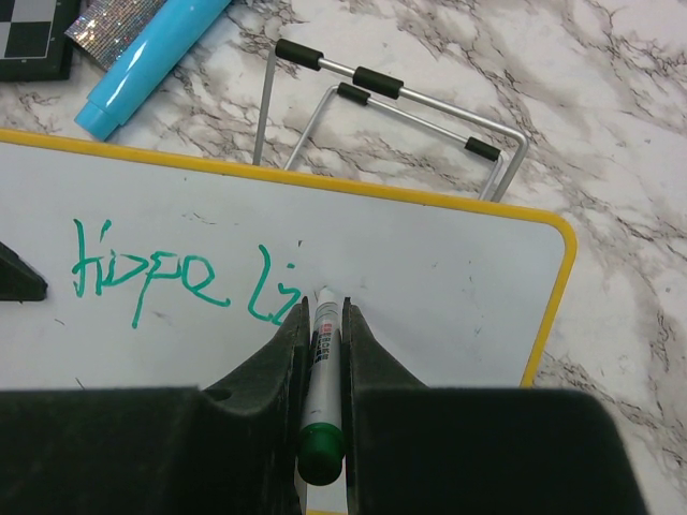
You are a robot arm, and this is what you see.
### Compute the depth of the spot at (48, 214) in camera coordinates. Reply in plain English.
197 mm, roughly.

### If you measured straight from the spot at (330, 319) to the spot at (481, 41) with a ruler, what would you get? Reply in plain English.
Close to 321 mm.

### I'd like the distance from the camera to the spot at (102, 187). Reply in plain English.
About 194 mm from the camera.

### Using depth, how far is the spot at (102, 187) from the spot at (48, 214)? Reply in plain English.
roughly 30 mm

### Please tell me whether the spot at (330, 319) or the spot at (173, 55) is farther from the camera. Reply in plain English.
My answer is the spot at (173, 55).

### The spot at (521, 327) is less than 100 mm from camera, true? Yes or no?
no

### Would you say the spot at (139, 104) sits under 100 mm away from the camera? Yes or no?
no

### How far is the spot at (139, 104) from the spot at (521, 327)? Reply in plain English.
Around 333 mm, point to point.

